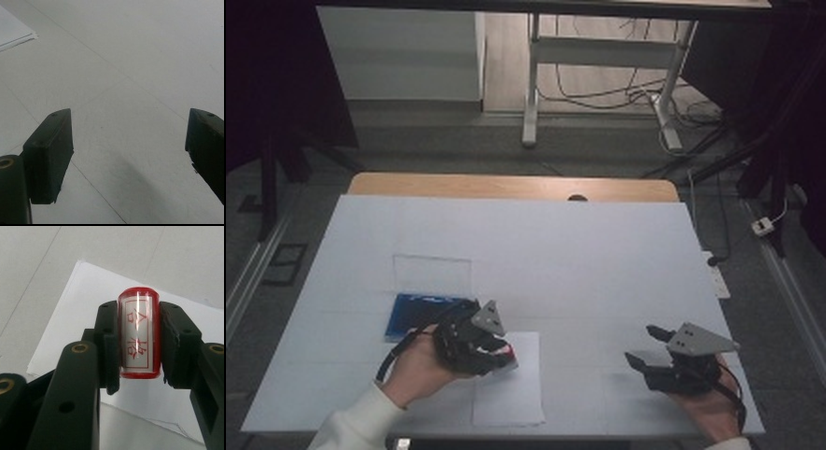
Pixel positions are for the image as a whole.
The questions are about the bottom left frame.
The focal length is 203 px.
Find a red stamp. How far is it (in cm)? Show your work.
Position in the image: (139, 335)
Endpoints: (139, 287), (139, 378)
Size in pixels = 378 − 287 = 91 px
Real size ≈ 4.6 cm
Depth = focal length × real size / size in pixels = 203 × 4.6 / 91 = 10.3 cm
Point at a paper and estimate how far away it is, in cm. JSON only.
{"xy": [216, 328], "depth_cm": 17.4}
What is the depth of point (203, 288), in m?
0.185
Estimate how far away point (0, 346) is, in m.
0.163
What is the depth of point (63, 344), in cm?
16.4
